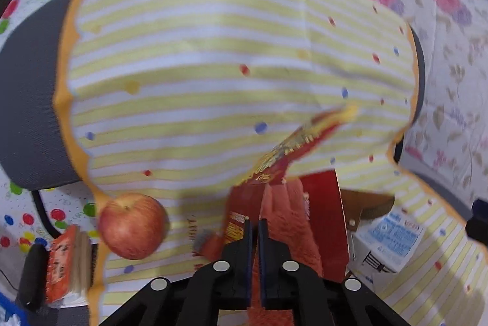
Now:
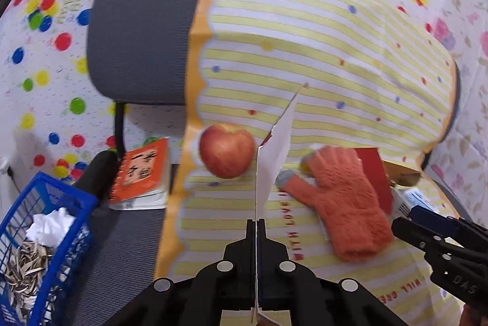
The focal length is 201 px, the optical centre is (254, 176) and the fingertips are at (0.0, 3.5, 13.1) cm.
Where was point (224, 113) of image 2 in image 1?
[121, 181]
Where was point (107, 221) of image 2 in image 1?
[51, 319]
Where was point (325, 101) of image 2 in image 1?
[236, 130]
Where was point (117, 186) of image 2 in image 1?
[48, 285]
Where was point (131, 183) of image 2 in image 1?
[55, 282]
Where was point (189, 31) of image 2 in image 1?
[52, 101]
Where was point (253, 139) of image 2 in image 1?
[159, 203]
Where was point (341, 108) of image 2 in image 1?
[262, 130]
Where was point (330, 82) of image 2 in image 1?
[235, 103]
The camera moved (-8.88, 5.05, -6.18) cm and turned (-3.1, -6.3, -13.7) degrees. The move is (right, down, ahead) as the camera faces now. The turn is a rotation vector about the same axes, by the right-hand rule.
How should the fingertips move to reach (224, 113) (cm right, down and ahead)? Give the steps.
In image 1: (121, 181)
Lens distortion: too large to triangulate
Depth by eye ≈ 27.7 cm
Right of the camera ≈ -4.2 cm
Down from the camera ≈ -9.0 cm
Offset = (right, down, depth) - fingertips = (-4.2, -9.0, 27.7) - (0.0, 3.5, 13.1) = (-4.2, -12.5, 14.6) cm
Between the fingers? no
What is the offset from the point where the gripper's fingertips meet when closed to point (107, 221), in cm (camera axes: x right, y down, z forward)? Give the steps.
In image 1: (51, 319)
Lens distortion: too large to triangulate
Depth by eye ≈ 18.2 cm
Right of the camera ≈ -16.9 cm
Down from the camera ≈ 5.1 cm
Offset = (right, down, depth) - fingertips = (-16.9, 5.1, 18.2) - (0.0, 3.5, 13.1) = (-16.9, 1.6, 5.1) cm
Between the fingers? no
